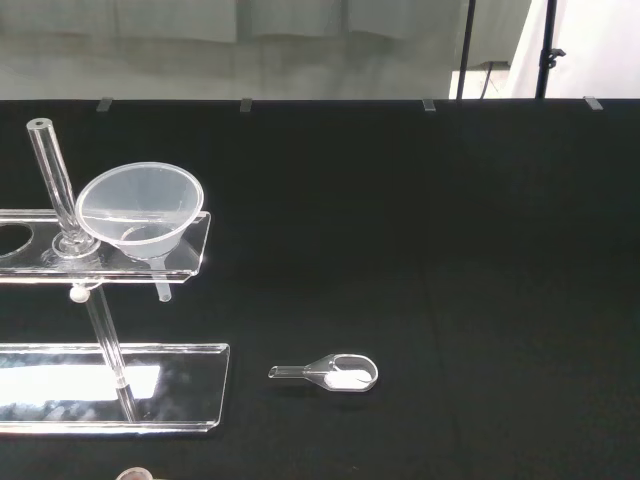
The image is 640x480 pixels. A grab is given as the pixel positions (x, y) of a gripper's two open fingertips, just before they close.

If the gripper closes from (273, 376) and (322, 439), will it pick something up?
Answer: No

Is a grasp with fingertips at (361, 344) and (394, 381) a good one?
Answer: No

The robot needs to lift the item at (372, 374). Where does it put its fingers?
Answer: [[342, 395], [349, 348]]

